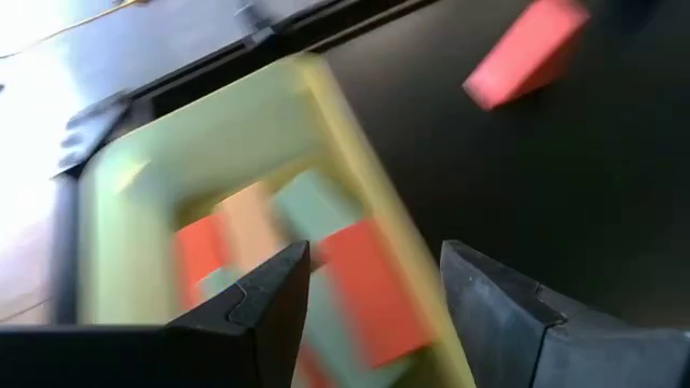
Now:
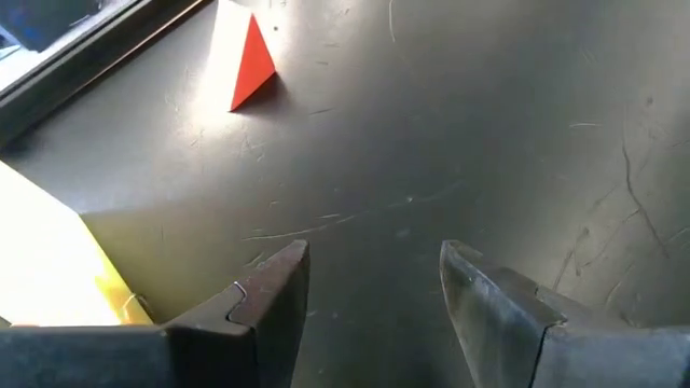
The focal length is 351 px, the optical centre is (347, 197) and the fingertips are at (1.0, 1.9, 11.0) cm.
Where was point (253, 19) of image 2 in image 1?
[577, 30]
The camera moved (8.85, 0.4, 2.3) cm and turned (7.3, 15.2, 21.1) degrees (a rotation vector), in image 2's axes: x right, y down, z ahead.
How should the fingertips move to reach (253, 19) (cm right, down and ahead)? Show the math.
In image 1: (577, 30)
Lens distortion: small
Corrected for the turn = (577, 30) rotated by (-7.3, -15.2, -21.1) degrees = (401, 50)
Parallax in x = 401 − 253 = 148 px
Pixels from centre = 401 − 347 = 54 px
Depth = (focal length × move right − pixels from centre × move ahead) / parallax = (351 × 8.85 − 54 × 2.3) / 148 = (3106.35 − 124.2) / 148 = 2982.15 / 148 = 20.1 cm
Right of the camera = (x − centre x) × depth / focal length = (253 − 347) × 20.1 / 351 = -5.4 cm
Down from the camera = (y − centre y) × depth / focal length = (19 − 197) × 20.1 / 351 = -10.2 cm
From the fingertips = (right, down, depth) − fingertips = (-5.4, -10.2, 20.1) − (1.0, 1.9, 11.0) = (-6.4, -12.1, 9.1) cm
Would closing now pinch that exact spot? no
